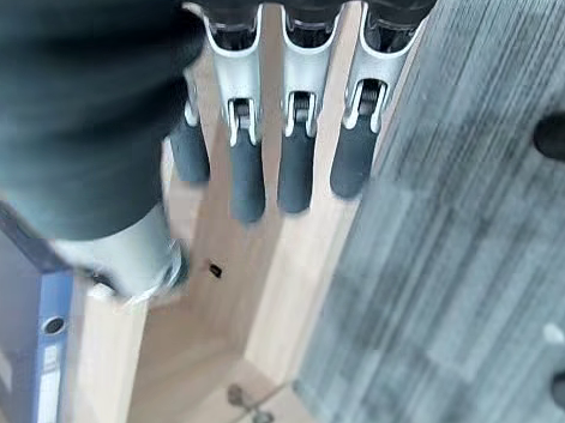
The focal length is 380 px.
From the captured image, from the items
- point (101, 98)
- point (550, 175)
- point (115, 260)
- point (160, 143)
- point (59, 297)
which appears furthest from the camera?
point (550, 175)

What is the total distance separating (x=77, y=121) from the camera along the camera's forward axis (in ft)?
0.19

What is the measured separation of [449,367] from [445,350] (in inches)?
1.09

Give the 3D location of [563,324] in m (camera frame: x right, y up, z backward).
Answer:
(0.388, -0.157, -0.592)

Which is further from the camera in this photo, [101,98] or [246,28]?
[246,28]

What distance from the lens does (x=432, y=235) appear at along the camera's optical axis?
26.40 inches

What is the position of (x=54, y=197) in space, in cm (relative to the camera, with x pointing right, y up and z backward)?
(-5.3, 0.3, -8.2)

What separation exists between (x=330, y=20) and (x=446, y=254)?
623mm

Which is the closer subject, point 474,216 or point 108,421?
point 108,421

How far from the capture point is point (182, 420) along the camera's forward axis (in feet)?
2.04

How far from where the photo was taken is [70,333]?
475 mm

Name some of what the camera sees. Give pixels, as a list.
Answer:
- blue folder (20, 331)

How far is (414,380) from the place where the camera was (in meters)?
0.71

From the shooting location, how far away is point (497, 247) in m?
0.63

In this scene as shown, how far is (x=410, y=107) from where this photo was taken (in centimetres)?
67.2

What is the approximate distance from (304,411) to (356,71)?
0.79 meters

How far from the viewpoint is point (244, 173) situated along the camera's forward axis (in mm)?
151

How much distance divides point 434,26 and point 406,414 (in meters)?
0.66
